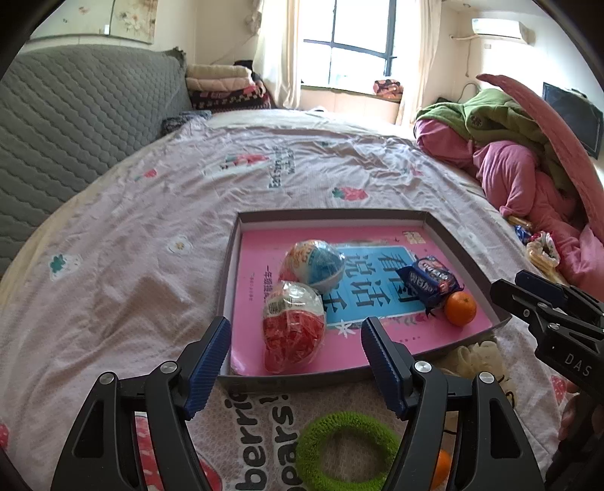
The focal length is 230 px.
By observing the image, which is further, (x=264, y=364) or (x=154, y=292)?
(x=154, y=292)

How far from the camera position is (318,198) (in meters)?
0.405

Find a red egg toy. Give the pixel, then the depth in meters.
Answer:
(293, 327), 0.156 meters

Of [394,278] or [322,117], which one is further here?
[322,117]

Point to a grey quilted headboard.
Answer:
(76,113)

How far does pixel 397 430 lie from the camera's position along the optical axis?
133 mm

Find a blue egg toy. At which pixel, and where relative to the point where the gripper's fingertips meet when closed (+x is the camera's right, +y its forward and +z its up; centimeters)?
[315,264], offset (1.5, 7.4, 3.0)

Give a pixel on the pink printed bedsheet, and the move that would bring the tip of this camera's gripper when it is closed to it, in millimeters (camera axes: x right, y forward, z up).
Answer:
[125,261], offset (-227, 113, 32)

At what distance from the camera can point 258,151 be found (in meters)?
0.569

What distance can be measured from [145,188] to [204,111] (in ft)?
3.658

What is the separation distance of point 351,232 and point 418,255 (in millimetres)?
102

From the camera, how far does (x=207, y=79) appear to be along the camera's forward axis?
1.248m

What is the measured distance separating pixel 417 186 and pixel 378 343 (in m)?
0.510

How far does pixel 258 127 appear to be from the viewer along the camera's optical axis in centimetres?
77.3

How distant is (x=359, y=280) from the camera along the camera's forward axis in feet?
0.836

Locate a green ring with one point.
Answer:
(349,451)

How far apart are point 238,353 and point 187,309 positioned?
3.01 inches

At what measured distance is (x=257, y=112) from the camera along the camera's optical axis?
4.202 feet

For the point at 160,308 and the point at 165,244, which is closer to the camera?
the point at 160,308

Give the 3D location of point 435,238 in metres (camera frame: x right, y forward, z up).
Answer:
(0.213, 0.316, 0.033)

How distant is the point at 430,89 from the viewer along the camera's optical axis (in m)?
2.000

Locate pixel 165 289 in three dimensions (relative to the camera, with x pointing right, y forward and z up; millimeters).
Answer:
(-144, 222, -33)
